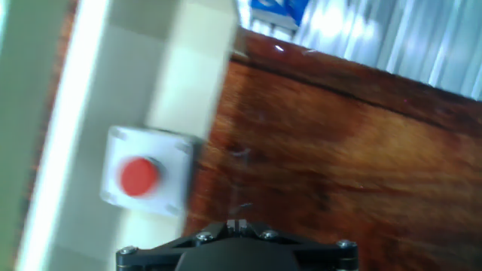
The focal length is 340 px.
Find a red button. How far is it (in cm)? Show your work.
Location: (139, 174)
Opposite edges: (124, 190), (151, 163)
Apparent span = sqrt((151 - 124)^2 + (190 - 163)^2) = 38 px
Physical span ≈ 3.2 cm
Depth = focal length * physical span / apparent span = 340 * 3.2 / 38 = 28.6 cm
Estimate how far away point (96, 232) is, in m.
0.384
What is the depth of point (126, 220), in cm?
38.3
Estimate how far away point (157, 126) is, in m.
0.376
